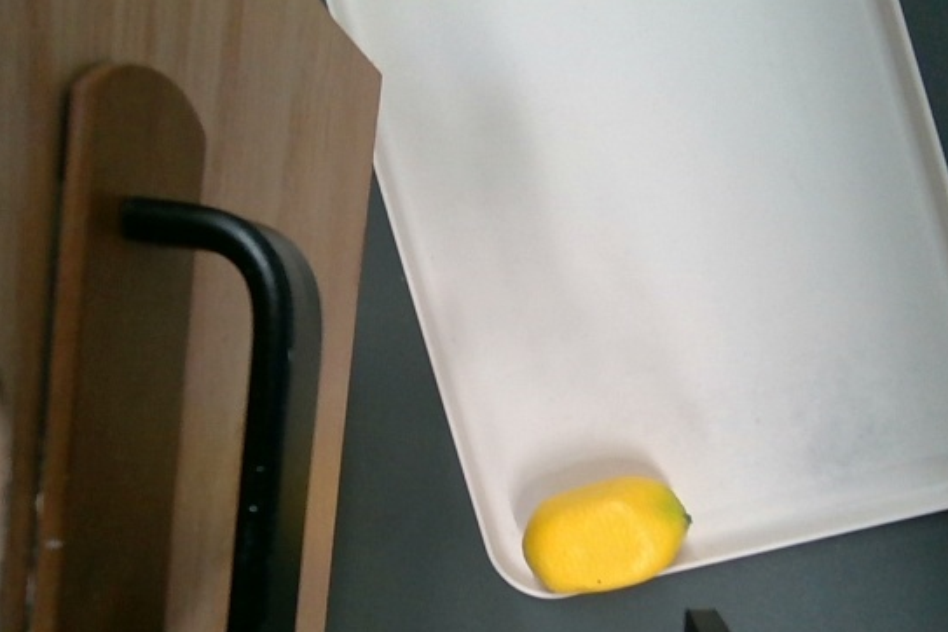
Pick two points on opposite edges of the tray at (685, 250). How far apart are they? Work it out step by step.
Real span ≈ 27.0 cm
Edge pixels: (416, 303), (940, 153)
Span in the image = sqrt((940 - 416)^2 + (303 - 153)^2) = 545 px
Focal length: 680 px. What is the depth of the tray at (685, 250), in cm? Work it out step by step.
Depth = focal length * real span / span in the image = 680 * 27.0 / 545 = 33.7 cm
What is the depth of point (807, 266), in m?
0.34
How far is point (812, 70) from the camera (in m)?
0.33
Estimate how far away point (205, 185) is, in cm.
13.6
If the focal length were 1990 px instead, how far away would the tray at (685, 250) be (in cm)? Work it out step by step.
Depth = focal length * real span / span in the image = 1990 * 27.0 / 545 = 98.6 cm
